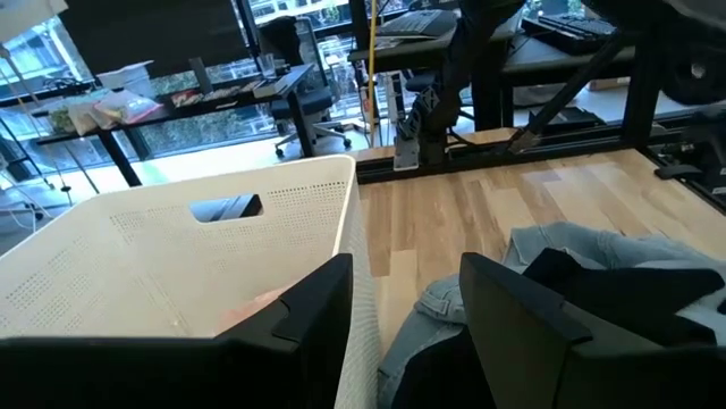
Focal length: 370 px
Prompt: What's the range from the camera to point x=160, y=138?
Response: 346.1 cm

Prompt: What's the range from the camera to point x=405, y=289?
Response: 49.2 cm

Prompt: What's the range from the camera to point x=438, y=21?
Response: 109.6 cm

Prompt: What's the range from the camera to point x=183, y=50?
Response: 296.9 cm

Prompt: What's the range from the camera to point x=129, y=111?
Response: 199.7 cm

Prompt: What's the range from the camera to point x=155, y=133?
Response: 344.0 cm

